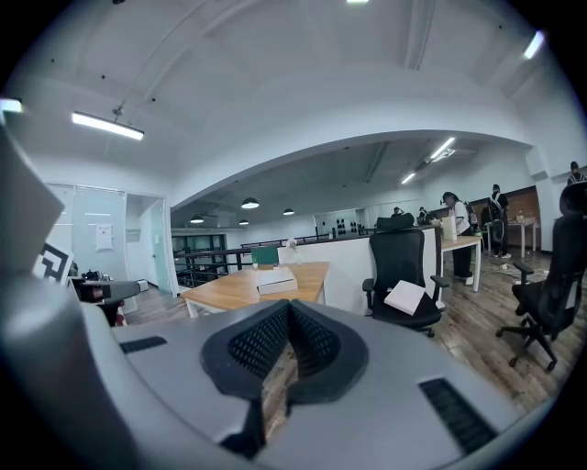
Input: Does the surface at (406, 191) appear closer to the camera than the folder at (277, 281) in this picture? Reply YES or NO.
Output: NO
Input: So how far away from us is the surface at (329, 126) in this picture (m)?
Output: 1.44 m
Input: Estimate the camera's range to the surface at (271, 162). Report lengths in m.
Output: 1.78 m
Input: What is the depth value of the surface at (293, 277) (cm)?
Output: 84 cm
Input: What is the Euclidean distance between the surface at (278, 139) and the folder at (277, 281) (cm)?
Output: 178 cm
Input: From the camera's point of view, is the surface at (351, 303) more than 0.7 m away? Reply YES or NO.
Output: YES
